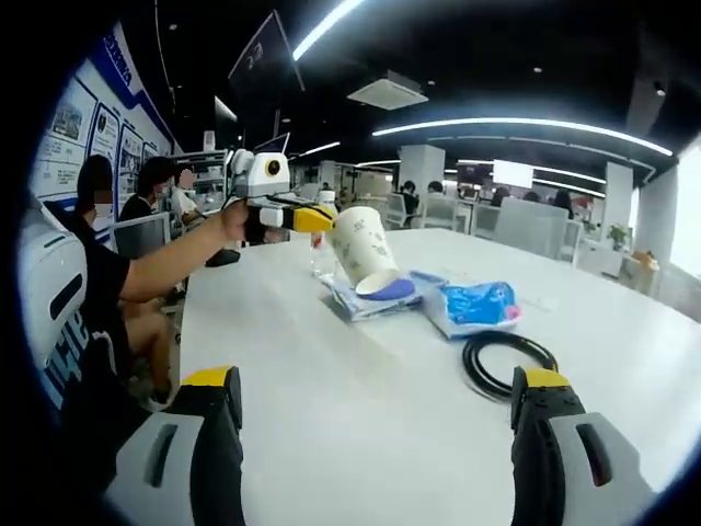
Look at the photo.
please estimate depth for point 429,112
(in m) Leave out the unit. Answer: 3.606
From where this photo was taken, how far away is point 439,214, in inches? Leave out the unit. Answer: 121.2
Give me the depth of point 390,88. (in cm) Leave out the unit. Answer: 255.8
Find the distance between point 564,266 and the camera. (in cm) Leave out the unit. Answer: 70.6
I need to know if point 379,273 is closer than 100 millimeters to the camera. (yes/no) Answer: No
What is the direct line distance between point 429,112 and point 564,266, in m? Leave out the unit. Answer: 4.148
